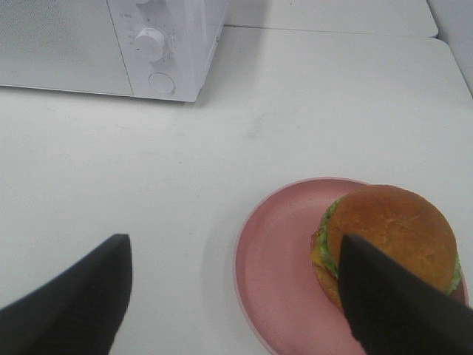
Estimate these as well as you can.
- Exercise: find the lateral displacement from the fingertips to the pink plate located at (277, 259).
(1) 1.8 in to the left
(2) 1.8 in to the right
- 2
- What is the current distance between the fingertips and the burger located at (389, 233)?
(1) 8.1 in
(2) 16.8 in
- 1
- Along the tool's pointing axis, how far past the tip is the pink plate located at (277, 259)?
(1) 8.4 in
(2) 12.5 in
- 1
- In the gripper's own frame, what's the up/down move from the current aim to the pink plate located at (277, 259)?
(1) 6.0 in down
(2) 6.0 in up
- 1
